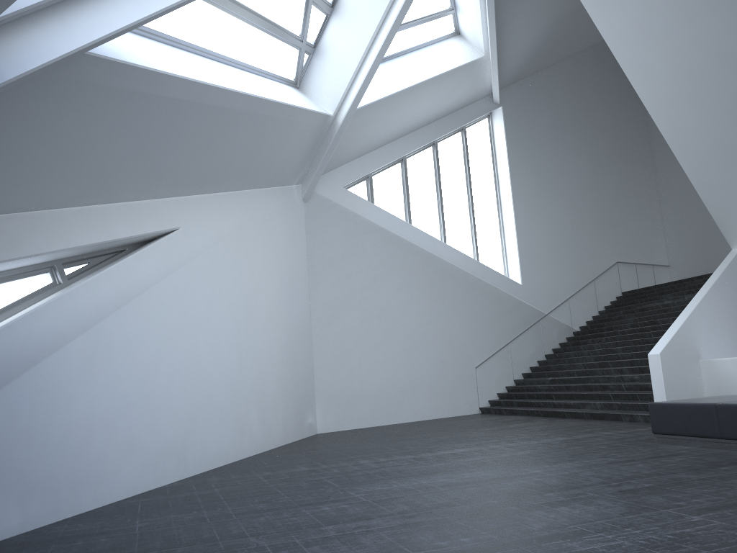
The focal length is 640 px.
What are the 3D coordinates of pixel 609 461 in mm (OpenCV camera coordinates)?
(2909, 2231, 7712)

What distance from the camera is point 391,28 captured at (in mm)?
12598

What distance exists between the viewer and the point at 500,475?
7.24 metres

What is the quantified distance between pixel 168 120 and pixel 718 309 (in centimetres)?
1225

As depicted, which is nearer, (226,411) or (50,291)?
(50,291)

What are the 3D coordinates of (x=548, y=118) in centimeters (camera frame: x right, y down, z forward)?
(622, -545, 2201)

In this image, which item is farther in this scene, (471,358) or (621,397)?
(471,358)

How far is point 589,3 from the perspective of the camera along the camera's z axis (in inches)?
483

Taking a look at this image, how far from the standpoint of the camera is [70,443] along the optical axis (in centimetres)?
669

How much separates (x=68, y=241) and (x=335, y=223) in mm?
9226

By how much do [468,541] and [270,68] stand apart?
1028 centimetres

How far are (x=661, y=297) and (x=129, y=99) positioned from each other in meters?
17.2

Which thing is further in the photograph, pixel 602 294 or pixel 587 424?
pixel 602 294

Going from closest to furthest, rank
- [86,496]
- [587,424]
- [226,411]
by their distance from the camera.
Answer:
[86,496], [226,411], [587,424]

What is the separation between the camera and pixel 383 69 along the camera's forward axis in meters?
16.0

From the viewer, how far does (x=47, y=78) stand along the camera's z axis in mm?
5834

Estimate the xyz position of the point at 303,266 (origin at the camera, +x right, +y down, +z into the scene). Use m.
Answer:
(-1.54, -0.23, 15.13)

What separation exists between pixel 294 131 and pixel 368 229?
4680mm

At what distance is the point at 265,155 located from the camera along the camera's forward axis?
39.8ft

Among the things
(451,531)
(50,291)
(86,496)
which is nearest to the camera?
(451,531)

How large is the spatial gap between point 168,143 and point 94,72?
7.44 ft

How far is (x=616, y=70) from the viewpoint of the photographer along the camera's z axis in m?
25.1

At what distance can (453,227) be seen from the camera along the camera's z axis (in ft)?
63.5
